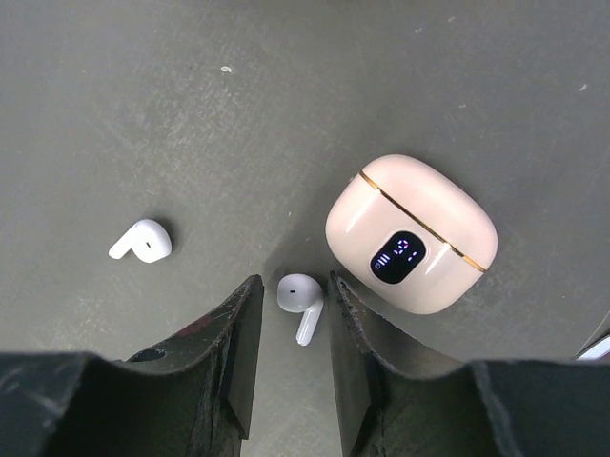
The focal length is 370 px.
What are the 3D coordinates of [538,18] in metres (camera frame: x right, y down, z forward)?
(0.075, -0.068, 0.118)

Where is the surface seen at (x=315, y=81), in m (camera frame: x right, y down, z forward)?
(0.004, -0.055, 0.136)

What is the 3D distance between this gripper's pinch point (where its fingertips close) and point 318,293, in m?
0.011

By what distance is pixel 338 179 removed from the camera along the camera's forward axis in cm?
14.2

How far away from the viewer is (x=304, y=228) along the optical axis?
0.149 metres

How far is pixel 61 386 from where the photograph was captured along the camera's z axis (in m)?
0.032

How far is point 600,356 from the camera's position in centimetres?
13.6

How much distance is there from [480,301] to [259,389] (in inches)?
4.07

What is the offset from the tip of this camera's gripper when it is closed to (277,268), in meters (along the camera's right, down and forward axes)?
(-0.008, -0.005, 0.006)

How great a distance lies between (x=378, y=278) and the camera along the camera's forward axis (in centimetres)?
12.4

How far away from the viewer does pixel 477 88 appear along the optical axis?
0.126m

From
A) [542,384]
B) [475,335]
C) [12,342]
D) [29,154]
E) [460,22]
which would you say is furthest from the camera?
[12,342]

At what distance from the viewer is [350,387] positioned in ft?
0.277

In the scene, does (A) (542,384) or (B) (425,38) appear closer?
(A) (542,384)

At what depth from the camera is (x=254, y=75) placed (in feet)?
0.458

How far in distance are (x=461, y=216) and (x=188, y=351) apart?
8.8 centimetres

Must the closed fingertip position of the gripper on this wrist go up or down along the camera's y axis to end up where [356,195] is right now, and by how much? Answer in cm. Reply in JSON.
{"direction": "up", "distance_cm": 3.2}

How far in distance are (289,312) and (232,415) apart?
0.080m

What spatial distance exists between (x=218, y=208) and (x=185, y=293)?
4.3 centimetres

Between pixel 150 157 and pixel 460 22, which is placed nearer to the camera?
pixel 460 22

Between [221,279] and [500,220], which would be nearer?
[500,220]

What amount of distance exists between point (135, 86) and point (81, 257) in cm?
8.3

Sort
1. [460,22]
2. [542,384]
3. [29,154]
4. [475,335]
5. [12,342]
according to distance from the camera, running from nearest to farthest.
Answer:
[542,384], [460,22], [475,335], [29,154], [12,342]

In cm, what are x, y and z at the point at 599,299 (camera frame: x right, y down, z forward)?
(10.7, 2.5, 13.4)

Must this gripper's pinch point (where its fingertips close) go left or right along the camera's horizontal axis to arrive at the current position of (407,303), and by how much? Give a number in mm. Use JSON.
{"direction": "right", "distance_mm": 39}

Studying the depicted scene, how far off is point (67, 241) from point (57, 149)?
42 mm

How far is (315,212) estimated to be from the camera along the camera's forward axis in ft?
0.482
